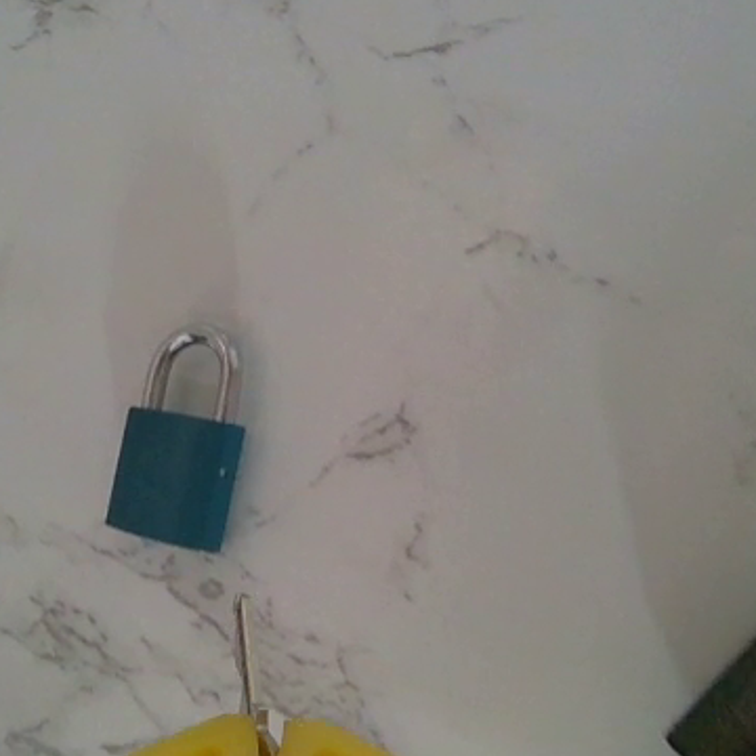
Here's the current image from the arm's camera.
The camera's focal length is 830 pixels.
object length the padlock @ column 177, row 471:
4.3 centimetres
